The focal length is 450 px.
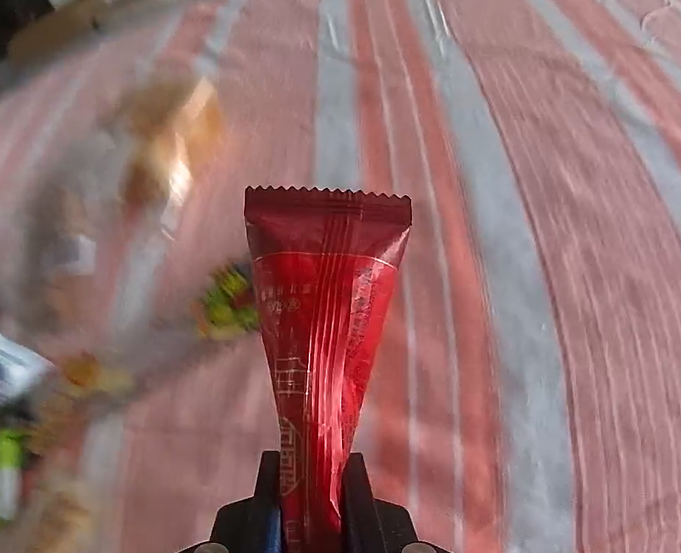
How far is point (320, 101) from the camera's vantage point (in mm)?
298

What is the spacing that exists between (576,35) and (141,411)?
1.363ft

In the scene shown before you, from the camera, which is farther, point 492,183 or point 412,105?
point 412,105

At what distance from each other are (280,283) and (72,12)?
303.9cm

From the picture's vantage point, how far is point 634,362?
6.49 inches

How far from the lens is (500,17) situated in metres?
0.333

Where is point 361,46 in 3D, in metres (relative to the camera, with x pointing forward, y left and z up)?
(0.333, -0.019, 0.187)

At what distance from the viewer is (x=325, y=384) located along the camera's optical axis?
0.093 m

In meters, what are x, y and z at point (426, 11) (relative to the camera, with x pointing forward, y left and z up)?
(0.353, -0.079, 0.240)

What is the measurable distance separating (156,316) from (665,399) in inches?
9.84

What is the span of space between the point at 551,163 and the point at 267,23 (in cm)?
30.9

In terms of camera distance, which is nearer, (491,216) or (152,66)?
(491,216)

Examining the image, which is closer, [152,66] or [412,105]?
[412,105]

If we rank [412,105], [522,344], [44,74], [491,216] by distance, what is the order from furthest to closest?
[44,74] > [412,105] > [491,216] > [522,344]

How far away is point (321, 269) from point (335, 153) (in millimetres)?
177

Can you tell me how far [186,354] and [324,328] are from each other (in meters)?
0.135

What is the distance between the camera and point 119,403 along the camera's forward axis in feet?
0.661

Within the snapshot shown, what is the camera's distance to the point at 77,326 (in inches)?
8.53

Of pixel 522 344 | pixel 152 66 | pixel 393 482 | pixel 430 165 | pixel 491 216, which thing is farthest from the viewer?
pixel 152 66

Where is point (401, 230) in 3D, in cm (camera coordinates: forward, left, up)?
(11.4, -1.5, 1.2)

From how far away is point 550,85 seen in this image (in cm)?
27.0

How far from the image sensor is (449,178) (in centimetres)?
23.7

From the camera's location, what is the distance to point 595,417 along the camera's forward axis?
15.7 cm
